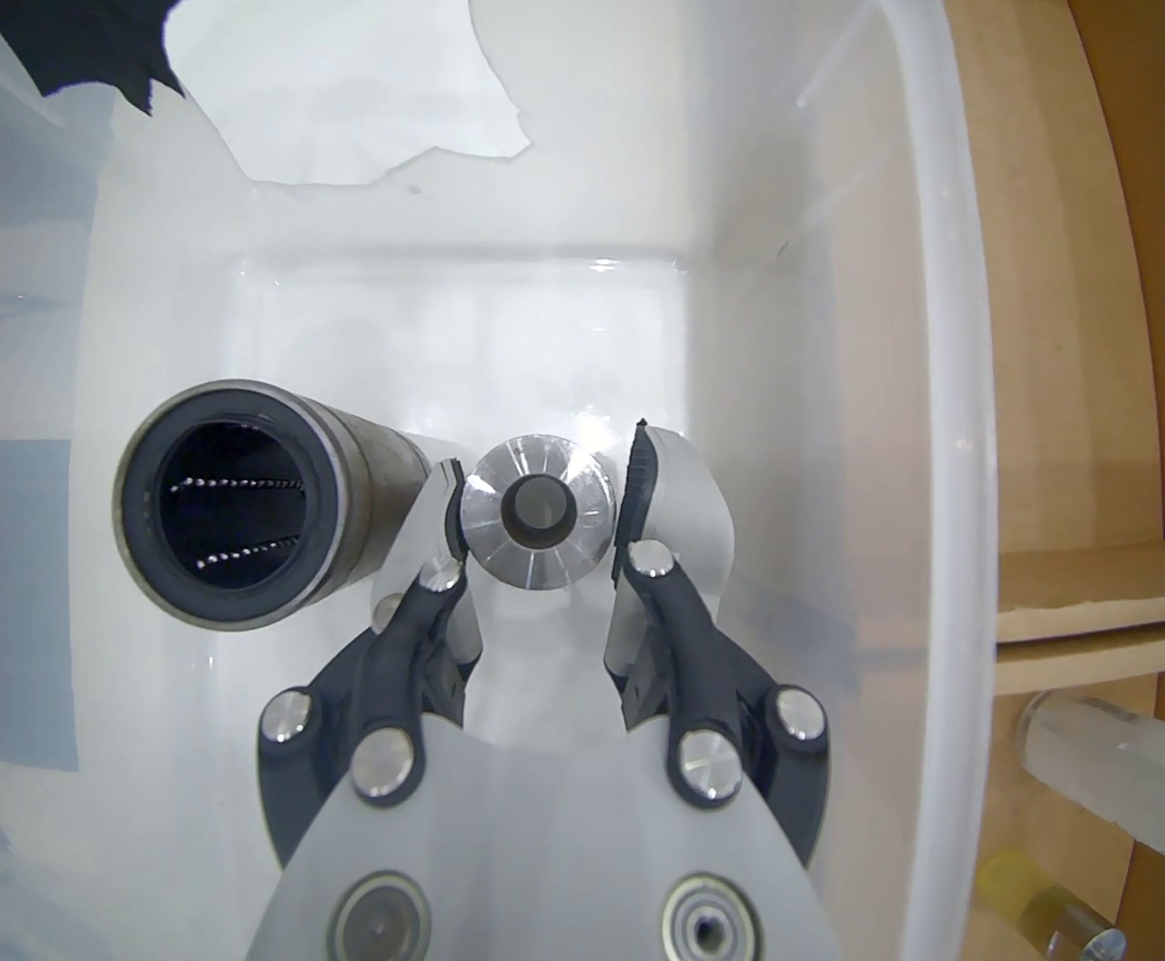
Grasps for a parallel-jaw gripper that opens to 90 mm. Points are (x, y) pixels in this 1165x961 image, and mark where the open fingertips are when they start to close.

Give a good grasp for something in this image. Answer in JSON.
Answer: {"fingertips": [[301, 359], [313, 642]]}

